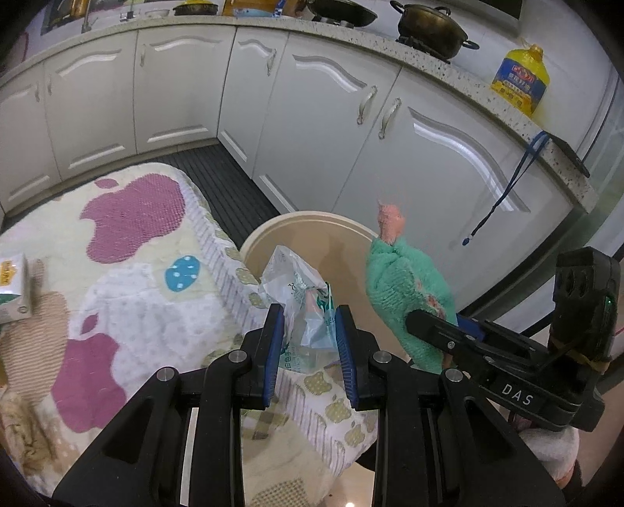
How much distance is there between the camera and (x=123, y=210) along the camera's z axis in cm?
19.5

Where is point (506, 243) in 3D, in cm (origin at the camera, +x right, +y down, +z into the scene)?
(38.3, -2.2, 35.0)

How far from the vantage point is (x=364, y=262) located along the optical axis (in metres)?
0.413

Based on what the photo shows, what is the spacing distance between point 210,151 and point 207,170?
18.6 centimetres

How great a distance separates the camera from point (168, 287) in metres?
0.167

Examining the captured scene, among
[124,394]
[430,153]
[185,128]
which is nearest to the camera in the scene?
[124,394]

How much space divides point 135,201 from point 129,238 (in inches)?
2.07

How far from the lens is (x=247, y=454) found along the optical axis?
0.112m

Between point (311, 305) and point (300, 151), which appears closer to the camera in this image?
point (311, 305)

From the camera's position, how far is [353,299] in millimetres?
466

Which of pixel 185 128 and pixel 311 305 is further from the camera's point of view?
pixel 185 128

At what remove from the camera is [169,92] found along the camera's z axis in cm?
78.8

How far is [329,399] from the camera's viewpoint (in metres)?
0.153

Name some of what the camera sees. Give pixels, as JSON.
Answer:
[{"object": "crumpled clear plastic bag", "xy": [302, 304]}]

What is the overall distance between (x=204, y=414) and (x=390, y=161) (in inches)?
21.98

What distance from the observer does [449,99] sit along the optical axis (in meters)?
0.332

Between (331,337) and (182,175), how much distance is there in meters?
0.267

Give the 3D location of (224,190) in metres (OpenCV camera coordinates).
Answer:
(-0.376, -0.291, 0.996)
